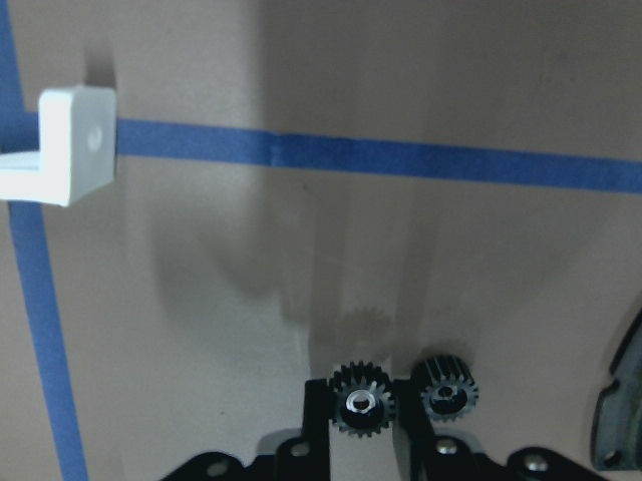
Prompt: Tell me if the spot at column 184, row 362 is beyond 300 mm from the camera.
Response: No.

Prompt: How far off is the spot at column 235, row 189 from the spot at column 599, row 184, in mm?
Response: 110 mm.

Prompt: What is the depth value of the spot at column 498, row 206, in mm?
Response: 143 mm.

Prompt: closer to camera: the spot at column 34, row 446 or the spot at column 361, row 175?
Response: The spot at column 361, row 175.

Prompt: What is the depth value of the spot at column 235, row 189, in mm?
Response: 136 mm.

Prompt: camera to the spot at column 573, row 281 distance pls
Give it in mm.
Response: 155 mm.

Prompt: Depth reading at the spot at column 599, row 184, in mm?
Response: 141 mm.

